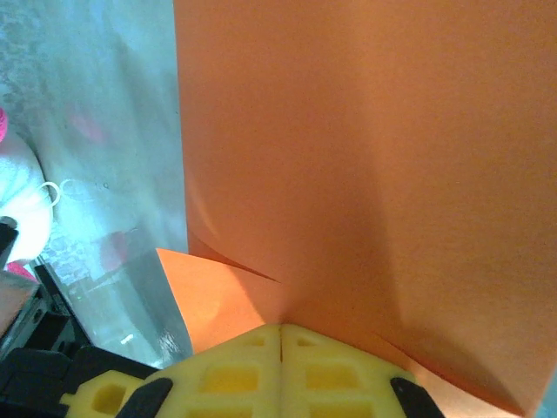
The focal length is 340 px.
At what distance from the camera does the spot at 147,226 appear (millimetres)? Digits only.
146
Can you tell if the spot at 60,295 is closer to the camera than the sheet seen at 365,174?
No.
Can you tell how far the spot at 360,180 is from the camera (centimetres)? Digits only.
6.3
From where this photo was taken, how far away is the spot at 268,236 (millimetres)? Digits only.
86
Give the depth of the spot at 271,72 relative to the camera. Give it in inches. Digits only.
2.9
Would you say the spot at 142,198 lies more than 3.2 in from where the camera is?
Yes.
